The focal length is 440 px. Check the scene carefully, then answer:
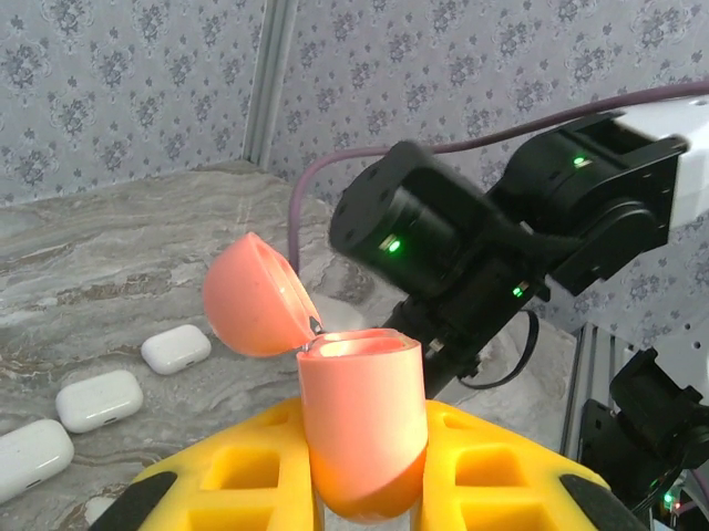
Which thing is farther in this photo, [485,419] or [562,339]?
[562,339]

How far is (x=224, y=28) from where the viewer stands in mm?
735

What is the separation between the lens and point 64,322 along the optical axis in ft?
1.39

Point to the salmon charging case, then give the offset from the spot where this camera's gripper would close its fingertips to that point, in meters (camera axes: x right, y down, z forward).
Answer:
[365, 420], offset (-0.001, -0.012, -0.029)

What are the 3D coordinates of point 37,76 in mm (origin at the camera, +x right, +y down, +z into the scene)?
(-399, -234, 532)

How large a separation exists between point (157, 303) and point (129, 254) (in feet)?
0.33

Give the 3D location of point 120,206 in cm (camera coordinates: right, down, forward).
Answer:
(-34.5, -8.6, 62.1)

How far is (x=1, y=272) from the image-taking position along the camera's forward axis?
45.2 centimetres

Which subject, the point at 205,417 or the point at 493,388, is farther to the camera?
the point at 493,388

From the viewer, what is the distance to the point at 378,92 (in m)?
0.78

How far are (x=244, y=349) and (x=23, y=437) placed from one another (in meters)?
0.34

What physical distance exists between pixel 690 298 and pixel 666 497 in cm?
32.3

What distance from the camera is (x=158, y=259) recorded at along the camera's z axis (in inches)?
21.53

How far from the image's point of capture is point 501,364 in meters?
0.57

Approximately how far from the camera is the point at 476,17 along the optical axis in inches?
26.18

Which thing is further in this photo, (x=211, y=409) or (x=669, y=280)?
(x=669, y=280)

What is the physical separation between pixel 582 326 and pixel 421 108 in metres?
0.46

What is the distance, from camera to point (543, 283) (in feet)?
0.81
